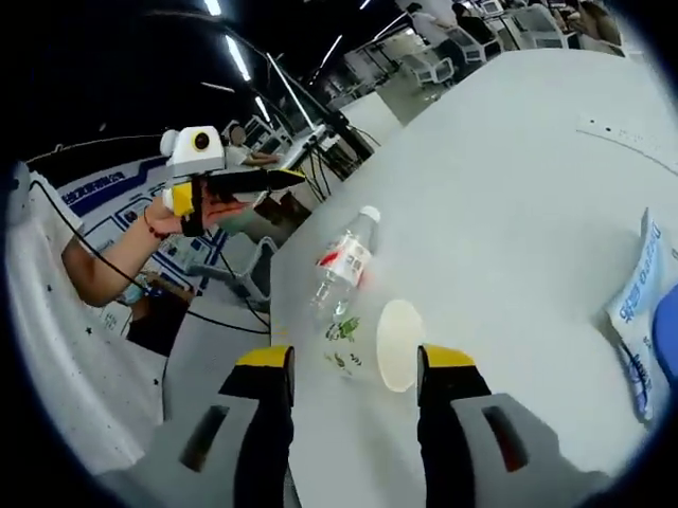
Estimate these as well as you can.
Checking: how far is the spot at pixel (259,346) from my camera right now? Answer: approximately 0.342 meters
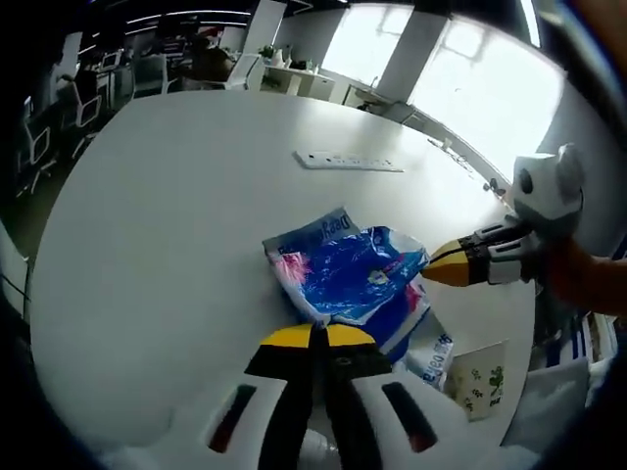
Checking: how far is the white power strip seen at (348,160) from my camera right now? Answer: approximately 0.405 meters
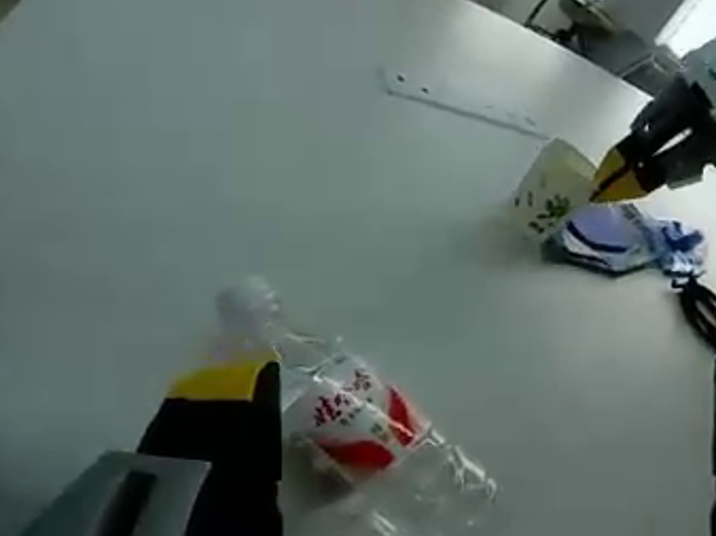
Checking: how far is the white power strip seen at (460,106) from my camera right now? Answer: approximately 0.544 meters
